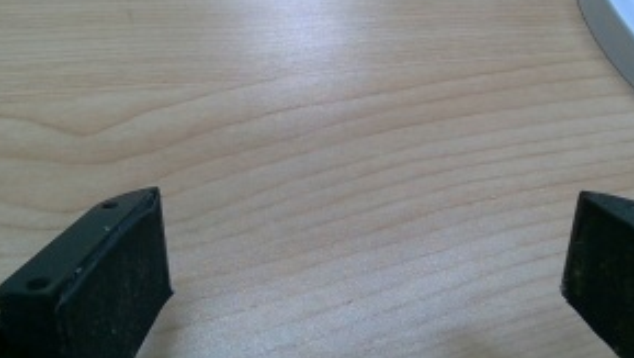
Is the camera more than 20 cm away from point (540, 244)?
No.
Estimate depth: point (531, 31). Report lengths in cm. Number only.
18.2
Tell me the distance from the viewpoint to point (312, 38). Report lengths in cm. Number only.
16.4
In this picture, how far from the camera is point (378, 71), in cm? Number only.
15.9
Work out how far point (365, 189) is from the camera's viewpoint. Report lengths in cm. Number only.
13.0
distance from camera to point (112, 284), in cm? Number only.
7.5
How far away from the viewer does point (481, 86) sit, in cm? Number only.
16.0
